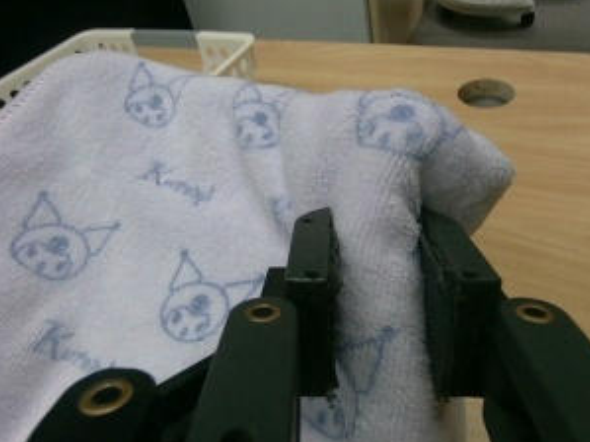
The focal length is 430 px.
* **the surface at [543, 148] range from camera:** 0.303 m
* **larger camera distance the towel near [115, 188] or the surface at [429, 267]:** the towel near [115, 188]
* **the surface at [539, 425] distance from viewpoint:** 0.051 m
* **dist the surface at [429, 267] to the towel near [115, 188]:** 0.092 m
